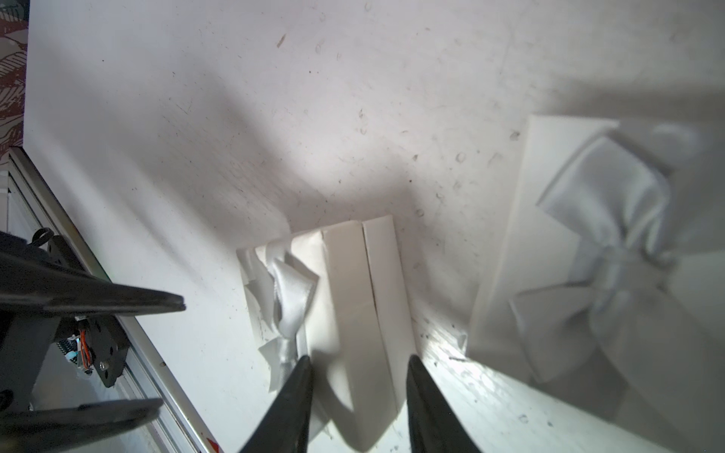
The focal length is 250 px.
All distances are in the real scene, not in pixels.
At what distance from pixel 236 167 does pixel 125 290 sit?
0.325 feet

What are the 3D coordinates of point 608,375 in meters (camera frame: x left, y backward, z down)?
(-0.064, -0.065, 0.036)

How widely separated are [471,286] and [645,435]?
6.1cm

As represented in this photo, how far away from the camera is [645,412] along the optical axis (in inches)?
2.53

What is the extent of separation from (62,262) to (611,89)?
52.0cm

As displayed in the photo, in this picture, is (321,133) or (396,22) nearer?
(396,22)

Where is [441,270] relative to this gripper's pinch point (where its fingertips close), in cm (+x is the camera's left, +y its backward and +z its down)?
(-3.8, -2.5, -3.0)

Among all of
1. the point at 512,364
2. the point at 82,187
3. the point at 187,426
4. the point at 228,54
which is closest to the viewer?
the point at 512,364

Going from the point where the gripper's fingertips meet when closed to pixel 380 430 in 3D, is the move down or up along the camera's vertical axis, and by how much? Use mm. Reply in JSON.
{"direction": "down", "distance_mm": 19}

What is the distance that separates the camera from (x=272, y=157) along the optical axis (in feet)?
0.521

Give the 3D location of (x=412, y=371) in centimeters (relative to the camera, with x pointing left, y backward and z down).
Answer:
(-1.8, -8.6, 4.7)

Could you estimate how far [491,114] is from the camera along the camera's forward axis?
104 mm

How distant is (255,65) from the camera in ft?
0.522

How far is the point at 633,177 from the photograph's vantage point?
6.0 centimetres

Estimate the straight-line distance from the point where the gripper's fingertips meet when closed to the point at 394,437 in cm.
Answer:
7.8

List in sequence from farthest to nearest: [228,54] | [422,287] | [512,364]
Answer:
[228,54]
[422,287]
[512,364]

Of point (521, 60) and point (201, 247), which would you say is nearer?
point (521, 60)

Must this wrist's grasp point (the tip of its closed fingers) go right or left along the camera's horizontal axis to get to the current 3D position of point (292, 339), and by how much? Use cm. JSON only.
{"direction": "left", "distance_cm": 2.6}

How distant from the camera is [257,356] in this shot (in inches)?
7.30

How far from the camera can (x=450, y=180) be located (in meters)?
0.114

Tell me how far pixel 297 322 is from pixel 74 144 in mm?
391

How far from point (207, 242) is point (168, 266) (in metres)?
0.064

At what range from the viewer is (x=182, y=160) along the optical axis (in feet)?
0.665

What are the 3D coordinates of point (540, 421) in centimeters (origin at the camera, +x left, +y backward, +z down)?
(-7.7, -10.9, 7.9)

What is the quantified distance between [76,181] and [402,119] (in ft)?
1.323

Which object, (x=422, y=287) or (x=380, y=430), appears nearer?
(x=380, y=430)

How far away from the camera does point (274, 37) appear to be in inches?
5.92
